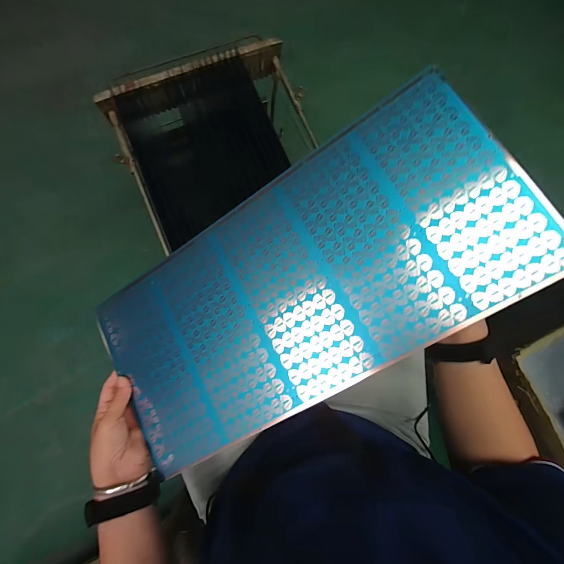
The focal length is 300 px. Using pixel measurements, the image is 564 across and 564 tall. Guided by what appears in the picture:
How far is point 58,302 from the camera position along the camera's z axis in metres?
1.196

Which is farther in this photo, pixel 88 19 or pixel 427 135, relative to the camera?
pixel 88 19

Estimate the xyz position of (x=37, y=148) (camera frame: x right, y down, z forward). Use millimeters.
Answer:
(-926, -507, 1153)

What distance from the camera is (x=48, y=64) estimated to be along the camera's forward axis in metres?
1.104

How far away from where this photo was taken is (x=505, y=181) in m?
0.298

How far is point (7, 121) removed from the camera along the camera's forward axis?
1.079 m

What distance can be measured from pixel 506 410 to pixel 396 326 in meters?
0.157

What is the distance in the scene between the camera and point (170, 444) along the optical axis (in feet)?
1.237

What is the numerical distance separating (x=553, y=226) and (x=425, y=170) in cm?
12.6

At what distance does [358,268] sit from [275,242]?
103 mm

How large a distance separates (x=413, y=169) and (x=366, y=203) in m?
0.058

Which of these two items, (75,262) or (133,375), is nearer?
(133,375)

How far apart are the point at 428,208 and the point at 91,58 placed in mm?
1425

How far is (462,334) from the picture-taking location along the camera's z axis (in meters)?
0.332

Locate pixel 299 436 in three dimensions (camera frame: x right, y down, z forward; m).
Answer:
(0.023, 0.197, 0.385)

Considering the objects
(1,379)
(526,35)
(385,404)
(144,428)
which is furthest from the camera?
(526,35)

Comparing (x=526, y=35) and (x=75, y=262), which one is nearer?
(x=75, y=262)

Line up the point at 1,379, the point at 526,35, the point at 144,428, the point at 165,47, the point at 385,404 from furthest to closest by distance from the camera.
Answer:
the point at 526,35, the point at 165,47, the point at 1,379, the point at 385,404, the point at 144,428

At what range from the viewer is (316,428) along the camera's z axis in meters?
0.393

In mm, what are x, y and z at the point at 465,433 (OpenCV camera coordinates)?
(205, 169, 336)

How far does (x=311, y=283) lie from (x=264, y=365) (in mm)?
111

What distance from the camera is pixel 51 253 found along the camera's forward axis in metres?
1.199

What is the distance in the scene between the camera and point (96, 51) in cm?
114.3
